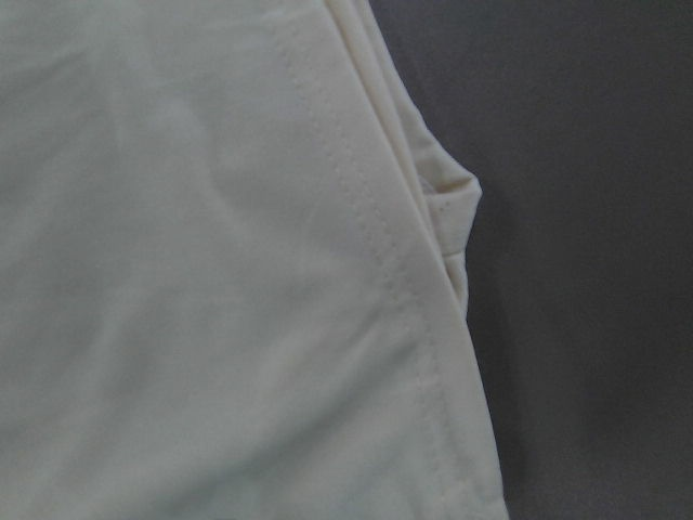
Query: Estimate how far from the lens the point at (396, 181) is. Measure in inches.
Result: 5.9 in
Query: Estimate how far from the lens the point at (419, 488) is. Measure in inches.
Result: 5.9 in
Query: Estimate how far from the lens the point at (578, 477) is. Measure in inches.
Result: 6.2 in
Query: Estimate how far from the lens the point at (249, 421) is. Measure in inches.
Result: 5.6 in
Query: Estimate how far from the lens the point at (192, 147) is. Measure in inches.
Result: 6.0 in
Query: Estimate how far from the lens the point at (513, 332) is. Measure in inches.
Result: 6.2 in
